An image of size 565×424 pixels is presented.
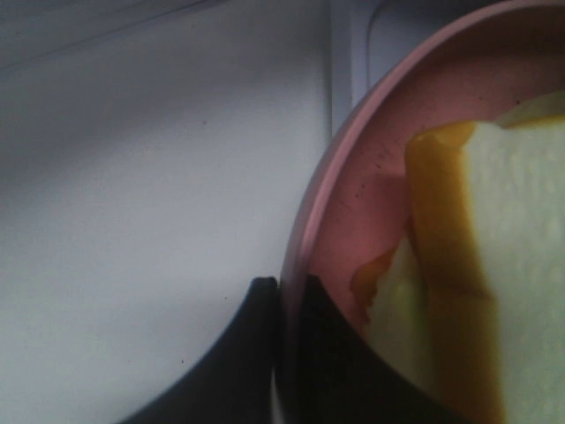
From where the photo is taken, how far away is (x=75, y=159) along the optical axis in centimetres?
23.5

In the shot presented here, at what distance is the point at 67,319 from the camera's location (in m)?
0.23

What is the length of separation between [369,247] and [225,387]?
9.6 centimetres

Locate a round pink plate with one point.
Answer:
[353,177]

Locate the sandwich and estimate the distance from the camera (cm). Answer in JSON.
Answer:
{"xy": [494, 266], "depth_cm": 12.1}

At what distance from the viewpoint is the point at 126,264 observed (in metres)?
0.23

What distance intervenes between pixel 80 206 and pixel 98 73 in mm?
73

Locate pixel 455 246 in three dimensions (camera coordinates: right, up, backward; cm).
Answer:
(4.8, -1.4, -12.3)

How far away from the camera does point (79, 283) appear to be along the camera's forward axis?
0.749ft

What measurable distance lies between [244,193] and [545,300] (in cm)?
16.8

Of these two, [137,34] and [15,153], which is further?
[137,34]

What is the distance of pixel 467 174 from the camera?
0.399 feet

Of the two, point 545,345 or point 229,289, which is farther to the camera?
point 229,289

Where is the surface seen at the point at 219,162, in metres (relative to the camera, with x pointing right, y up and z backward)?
(-0.037, 0.019, -0.254)

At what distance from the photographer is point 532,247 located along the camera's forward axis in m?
0.12

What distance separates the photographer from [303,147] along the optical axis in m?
0.27

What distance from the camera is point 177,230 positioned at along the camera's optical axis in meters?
0.24

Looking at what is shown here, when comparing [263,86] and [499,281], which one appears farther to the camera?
[263,86]

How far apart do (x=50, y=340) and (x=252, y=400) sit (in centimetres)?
19.8
